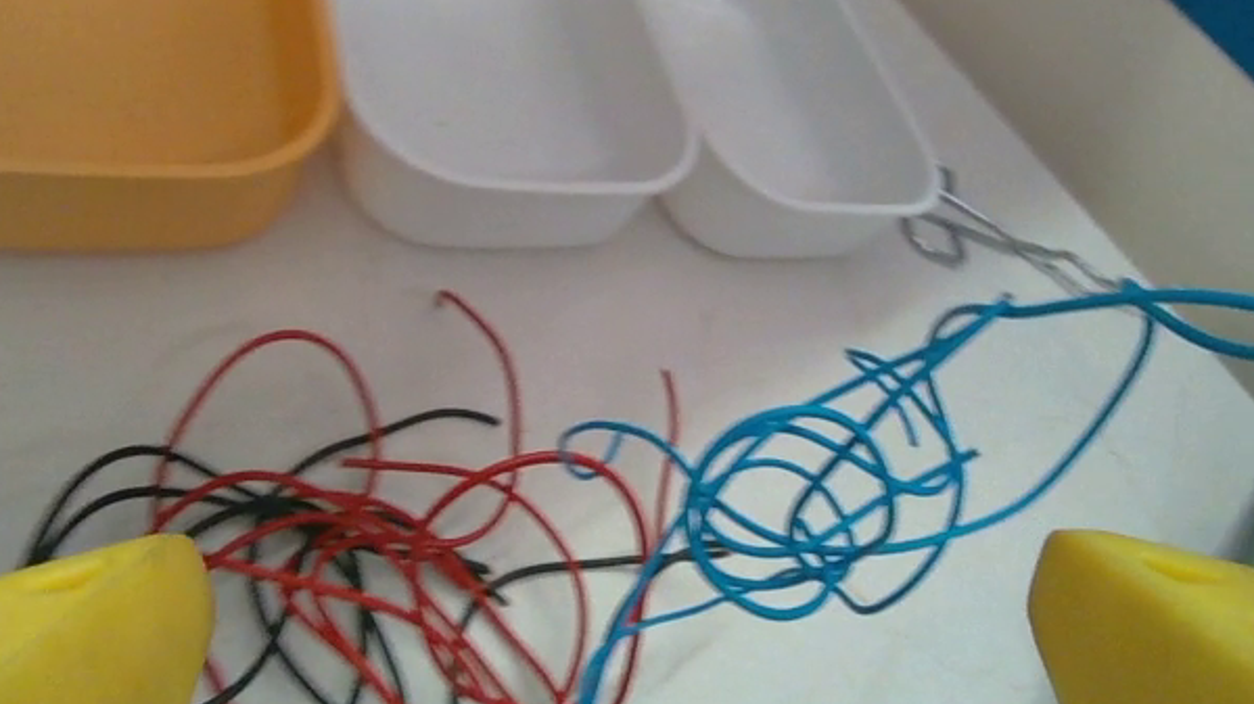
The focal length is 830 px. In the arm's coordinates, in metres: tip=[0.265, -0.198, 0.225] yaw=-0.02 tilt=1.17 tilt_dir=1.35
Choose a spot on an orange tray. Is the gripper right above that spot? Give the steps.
Orange tray: at (124, 189)
Spot straight below the gripper: below the image
Error right in the image: about -0.105 m
Error up in the image: about 0.154 m
Image right, in the arm's axes = (cos(yaw), sin(yaw)) = (cos(-0.02), sin(-0.02)) = (1.000, -0.020)
Image up, in the arm's axes = (-sin(yaw), cos(yaw)) = (0.020, 1.000)
Move = error right * image right + error up * image up = -0.105 * (1.000, -0.020) + 0.154 * (0.020, 1.000) = (-0.102, 0.156) m
Target = tip + move = (0.265, -0.198) + (-0.102, 0.156) = (0.163, -0.042) m
Distance to move = sqrt((-0.102)^2 + 0.156^2) = 0.186 m
Lined up (within 0.02 m)? 0.186 >= 0.02, so no
